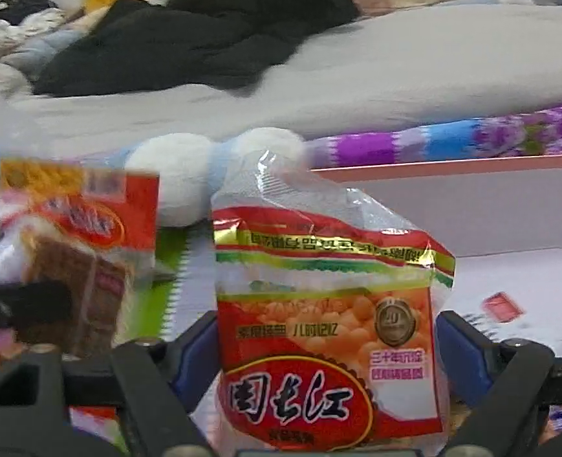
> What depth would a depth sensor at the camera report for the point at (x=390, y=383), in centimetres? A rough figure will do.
12cm.
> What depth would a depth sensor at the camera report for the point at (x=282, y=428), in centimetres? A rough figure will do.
12cm.
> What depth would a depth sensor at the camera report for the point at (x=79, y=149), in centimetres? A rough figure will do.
68cm.
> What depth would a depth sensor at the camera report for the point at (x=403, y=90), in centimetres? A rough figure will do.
64cm.
